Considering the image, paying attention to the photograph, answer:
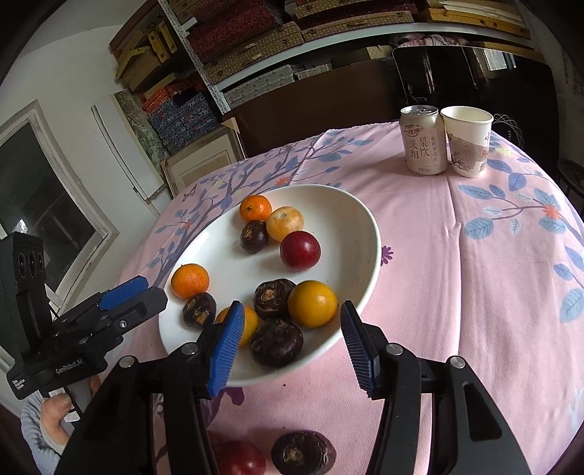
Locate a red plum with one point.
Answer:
[300,250]

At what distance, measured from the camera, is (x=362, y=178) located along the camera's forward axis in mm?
311

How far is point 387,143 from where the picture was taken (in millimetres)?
358

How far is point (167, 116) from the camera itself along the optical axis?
1.148 m

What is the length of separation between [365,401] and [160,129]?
1.755 meters

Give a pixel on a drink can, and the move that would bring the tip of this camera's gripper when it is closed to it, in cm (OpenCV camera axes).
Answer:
[423,139], offset (16.4, -17.5, 9.6)

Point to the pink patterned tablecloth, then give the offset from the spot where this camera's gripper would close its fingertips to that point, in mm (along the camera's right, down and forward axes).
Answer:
(475, 292), offset (146, -1, 7)

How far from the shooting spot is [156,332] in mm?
255

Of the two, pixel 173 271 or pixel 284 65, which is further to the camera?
pixel 284 65

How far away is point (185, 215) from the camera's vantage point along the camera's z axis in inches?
19.60

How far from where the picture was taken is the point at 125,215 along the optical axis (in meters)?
1.107

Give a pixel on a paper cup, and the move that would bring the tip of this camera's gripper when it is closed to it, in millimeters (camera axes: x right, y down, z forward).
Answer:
[469,141], offset (208, -165, 54)

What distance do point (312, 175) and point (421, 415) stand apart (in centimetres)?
36.2

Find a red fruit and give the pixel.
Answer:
[243, 459]

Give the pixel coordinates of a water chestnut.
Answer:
(303, 451)

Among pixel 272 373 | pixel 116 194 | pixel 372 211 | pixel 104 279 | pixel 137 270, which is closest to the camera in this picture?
pixel 272 373

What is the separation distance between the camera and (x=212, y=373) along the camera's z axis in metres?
0.066

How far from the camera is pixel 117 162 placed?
1024 millimetres

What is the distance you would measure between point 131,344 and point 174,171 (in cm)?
133.8

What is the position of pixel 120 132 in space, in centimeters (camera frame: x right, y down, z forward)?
(-112.7, -76.3, 98.7)

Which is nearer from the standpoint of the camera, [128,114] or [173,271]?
[173,271]

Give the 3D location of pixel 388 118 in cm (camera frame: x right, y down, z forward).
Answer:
(44.0, -60.2, 84.7)

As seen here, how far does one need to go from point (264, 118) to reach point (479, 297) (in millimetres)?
1180
